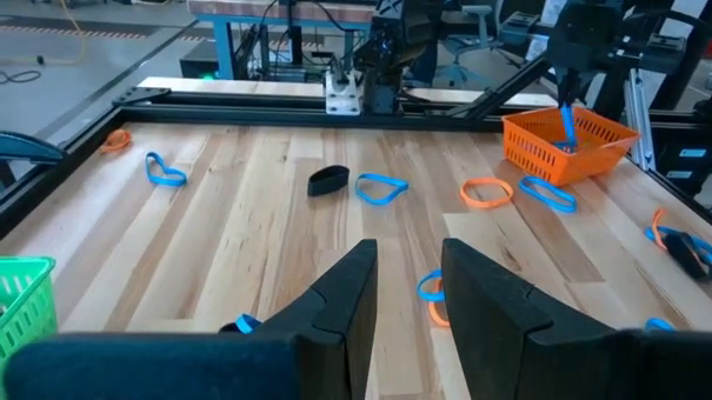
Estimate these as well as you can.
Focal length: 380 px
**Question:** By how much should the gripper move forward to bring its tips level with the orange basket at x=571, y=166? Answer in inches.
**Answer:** Looks like 13.3 inches.

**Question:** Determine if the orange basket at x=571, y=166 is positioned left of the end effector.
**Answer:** no

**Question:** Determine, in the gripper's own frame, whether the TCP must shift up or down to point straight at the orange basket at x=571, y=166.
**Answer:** Go down.

